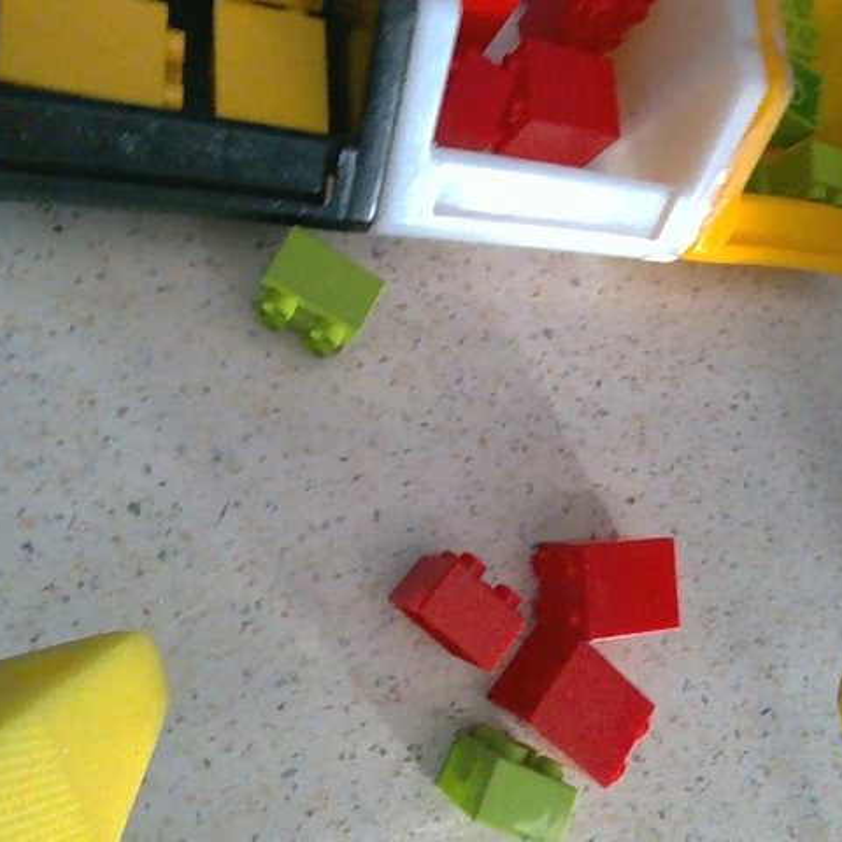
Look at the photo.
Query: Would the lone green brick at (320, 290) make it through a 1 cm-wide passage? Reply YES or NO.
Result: NO
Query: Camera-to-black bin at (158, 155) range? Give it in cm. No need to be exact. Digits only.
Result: 18
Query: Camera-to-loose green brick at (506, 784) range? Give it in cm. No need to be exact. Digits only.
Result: 20
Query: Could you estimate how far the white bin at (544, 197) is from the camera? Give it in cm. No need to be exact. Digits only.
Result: 23
